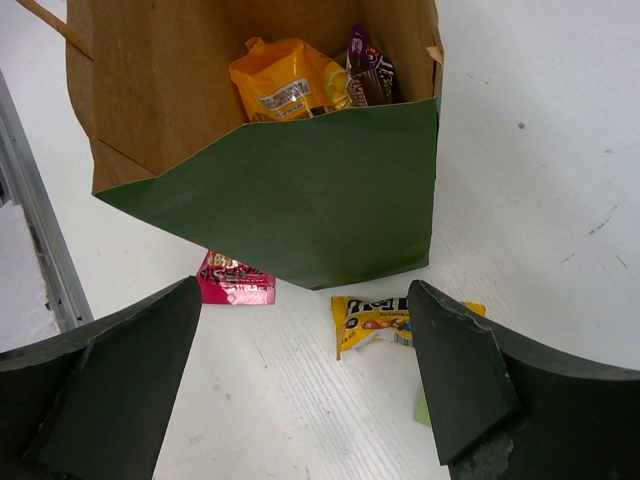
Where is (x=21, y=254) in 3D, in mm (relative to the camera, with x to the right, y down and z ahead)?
(-374, 11, 485)

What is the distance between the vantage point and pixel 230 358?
0.39 meters

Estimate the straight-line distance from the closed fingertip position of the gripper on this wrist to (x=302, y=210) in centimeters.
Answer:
3.8

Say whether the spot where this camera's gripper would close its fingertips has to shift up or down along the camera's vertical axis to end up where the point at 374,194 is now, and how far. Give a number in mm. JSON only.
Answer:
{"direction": "up", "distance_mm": 38}

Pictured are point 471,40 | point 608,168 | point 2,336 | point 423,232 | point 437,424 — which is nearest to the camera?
point 437,424

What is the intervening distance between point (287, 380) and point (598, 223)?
305mm

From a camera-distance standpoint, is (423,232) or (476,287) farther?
(476,287)

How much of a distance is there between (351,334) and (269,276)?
11.2 centimetres

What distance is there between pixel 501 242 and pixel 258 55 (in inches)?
10.10

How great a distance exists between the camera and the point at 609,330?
0.31m

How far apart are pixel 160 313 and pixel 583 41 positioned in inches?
17.17

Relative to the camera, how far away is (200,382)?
388 mm

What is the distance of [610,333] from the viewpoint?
309 mm

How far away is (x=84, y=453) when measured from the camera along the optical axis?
0.08 m

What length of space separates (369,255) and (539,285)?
16.6cm

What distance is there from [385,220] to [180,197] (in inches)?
4.09

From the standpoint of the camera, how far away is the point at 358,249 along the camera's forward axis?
248 millimetres

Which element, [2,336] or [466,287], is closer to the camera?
[466,287]

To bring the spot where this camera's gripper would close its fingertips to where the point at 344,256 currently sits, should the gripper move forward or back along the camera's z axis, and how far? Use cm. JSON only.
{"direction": "forward", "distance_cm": 11.0}

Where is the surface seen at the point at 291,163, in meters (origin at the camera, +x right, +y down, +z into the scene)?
(-0.010, -0.027, 0.130)

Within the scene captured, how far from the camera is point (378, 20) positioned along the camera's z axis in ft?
1.00

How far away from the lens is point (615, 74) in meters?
0.35

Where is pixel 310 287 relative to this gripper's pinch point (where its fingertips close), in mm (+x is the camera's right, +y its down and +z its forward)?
(-3, 21, 203)

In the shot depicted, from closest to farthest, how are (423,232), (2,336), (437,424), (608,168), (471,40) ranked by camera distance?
(437,424)
(423,232)
(608,168)
(471,40)
(2,336)

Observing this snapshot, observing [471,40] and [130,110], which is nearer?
[130,110]

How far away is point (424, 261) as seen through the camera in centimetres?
32.6

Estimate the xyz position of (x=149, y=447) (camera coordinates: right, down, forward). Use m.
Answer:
(-0.047, 0.056, 0.107)
